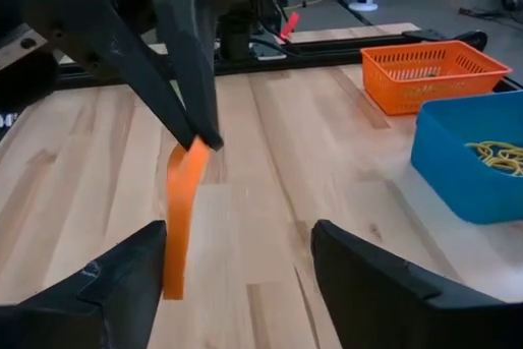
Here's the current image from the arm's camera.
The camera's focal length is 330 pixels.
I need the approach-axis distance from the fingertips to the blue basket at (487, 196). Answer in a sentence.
Projected onto the approach axis, the distance from the fingertips to the blue basket at (487, 196) comes to 163 millimetres.

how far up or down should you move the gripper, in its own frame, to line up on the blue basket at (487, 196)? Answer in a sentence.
The up/down move of the end effector in its own frame that lines it up with the blue basket at (487, 196) is 57 millimetres down.

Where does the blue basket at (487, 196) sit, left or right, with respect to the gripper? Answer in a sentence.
To center on the blue basket at (487, 196), the arm must translate right.

